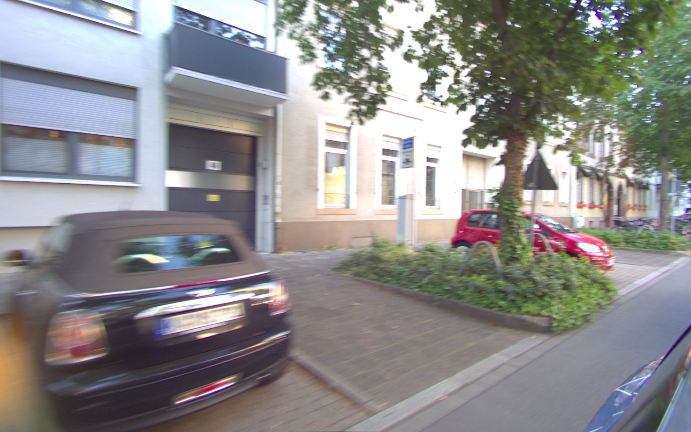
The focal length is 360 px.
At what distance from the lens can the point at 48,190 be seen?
21.2ft

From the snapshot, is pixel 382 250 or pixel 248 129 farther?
pixel 248 129

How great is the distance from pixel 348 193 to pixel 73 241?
913cm

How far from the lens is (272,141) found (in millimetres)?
9403

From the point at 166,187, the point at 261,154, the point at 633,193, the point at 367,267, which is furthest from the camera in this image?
the point at 633,193

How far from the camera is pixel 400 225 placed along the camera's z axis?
29.3ft

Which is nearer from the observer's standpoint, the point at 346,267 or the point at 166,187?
the point at 346,267

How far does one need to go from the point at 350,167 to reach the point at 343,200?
1048 mm

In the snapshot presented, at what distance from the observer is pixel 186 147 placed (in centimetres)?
866

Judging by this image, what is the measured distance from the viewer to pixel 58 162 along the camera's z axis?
6.69 metres

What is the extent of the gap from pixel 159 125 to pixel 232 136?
2.05m

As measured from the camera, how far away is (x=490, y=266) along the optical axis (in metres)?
5.74

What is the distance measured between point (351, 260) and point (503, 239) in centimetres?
314

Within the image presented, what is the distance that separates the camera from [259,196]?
974 centimetres

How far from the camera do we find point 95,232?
92.7 inches

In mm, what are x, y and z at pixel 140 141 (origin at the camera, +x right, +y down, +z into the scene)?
(-4130, -1393, 7353)

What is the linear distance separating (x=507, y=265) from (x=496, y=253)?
4.36 ft

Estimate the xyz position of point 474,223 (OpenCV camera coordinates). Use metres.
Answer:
(3.54, 0.28, 9.45)

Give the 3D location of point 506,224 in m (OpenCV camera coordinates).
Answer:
(2.63, 0.19, 5.67)

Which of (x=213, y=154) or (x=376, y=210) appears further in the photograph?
(x=376, y=210)

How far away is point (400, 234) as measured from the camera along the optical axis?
8.94m

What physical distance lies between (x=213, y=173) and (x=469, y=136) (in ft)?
20.1

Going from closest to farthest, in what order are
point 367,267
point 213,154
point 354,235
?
point 367,267 → point 213,154 → point 354,235
